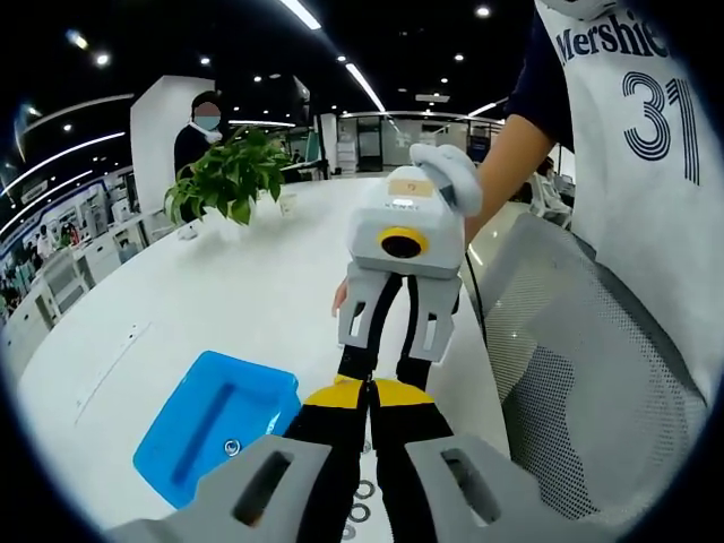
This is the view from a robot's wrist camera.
### Of the spot at x=355, y=129 and the spot at x=300, y=341, is the latter farther from the camera? Answer yes or no.
No

### Is the separation between the spot at x=377, y=156 and the camera under 10 m? Answer yes or no.
Yes

### Tell me if the spot at x=295, y=84 is beyond 3 m from the camera. Answer yes or no.
No

### Range to the spot at x=241, y=241? Tell me briefly.
Close to 0.65 m.

### What's the depth of the spot at x=213, y=388 in this frame? Answer in a sentence.
It's about 0.21 m away.

### Any idea how far the spot at x=355, y=129 is from the spot at x=300, y=341? Tell me briefly.
Looks like 6.17 m.

